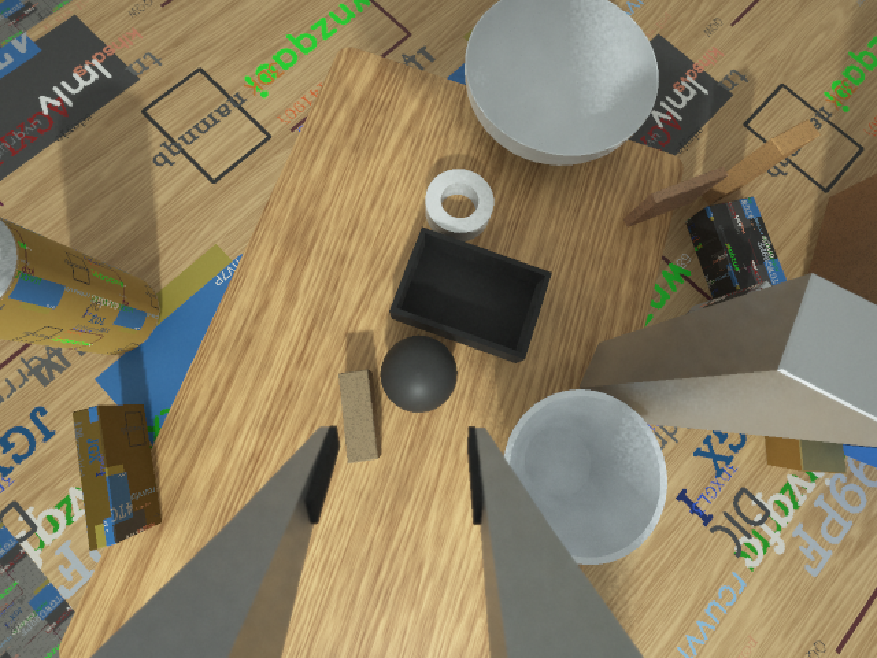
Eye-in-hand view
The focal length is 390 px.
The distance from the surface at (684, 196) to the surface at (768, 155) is 5.7cm.
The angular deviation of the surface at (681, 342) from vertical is 0 degrees.
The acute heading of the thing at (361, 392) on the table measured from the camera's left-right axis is 82 degrees.
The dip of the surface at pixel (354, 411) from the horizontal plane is 0 degrees.
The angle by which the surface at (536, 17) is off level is 57 degrees.
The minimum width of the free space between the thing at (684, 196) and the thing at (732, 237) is 1.4cm.
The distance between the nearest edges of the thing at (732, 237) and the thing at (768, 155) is 1.0cm.
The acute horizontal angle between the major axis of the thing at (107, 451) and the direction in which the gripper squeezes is 74 degrees.
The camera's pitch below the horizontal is 79 degrees.
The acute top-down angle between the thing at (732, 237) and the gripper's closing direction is 77 degrees.
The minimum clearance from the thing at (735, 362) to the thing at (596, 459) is 0.7cm.
